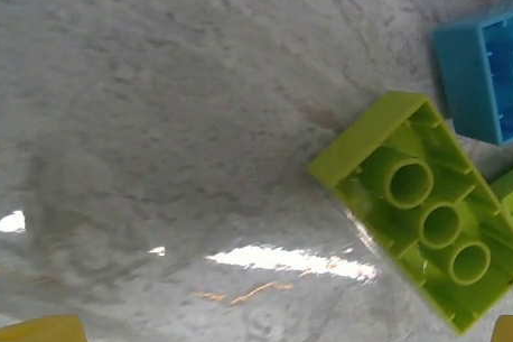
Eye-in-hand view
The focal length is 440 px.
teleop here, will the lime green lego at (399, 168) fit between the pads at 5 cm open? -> yes
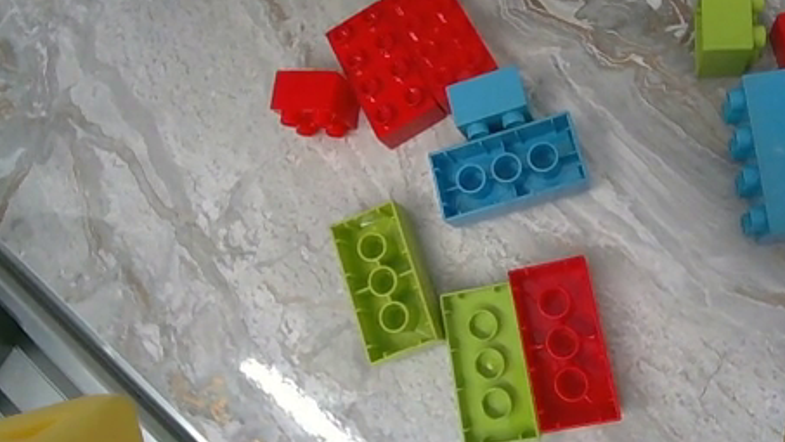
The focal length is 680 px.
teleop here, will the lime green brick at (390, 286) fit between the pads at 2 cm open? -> no
